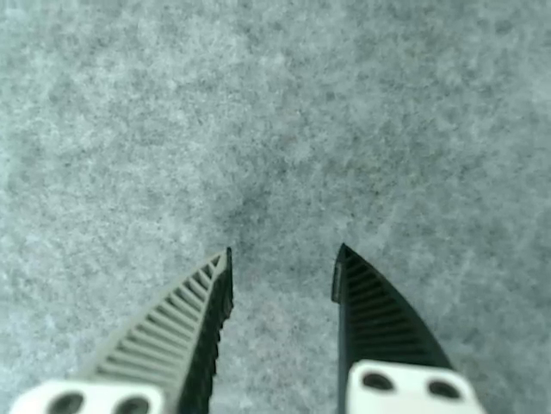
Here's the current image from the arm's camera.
Tell me how far into the scene the point at column 299, row 127 sits, measured from the camera.
A) 0.244 m
B) 0.124 m
B)
When you look at this picture and think about how far things are from the camera, which would you say is nearer, the point at column 432, row 386 or the point at column 155, row 243?
A) the point at column 432, row 386
B) the point at column 155, row 243
A)
What's the depth to the point at column 77, row 327?
A) 0.133 m
B) 0.084 m
A)
Distance of the point at column 77, row 327 relative to the point at column 187, row 193?
A) 0.093 m
B) 0.060 m
B)
how far away is the point at column 299, row 127 from the point at column 432, row 386
A) 0.081 m
B) 0.165 m
C) 0.333 m
A)
Distance of the point at column 169, row 261 from camera < 0.09 m?
A) No
B) Yes
A)
What distance separates the point at column 299, row 189 from the camera?
A) 0.127 m
B) 0.087 m
A)
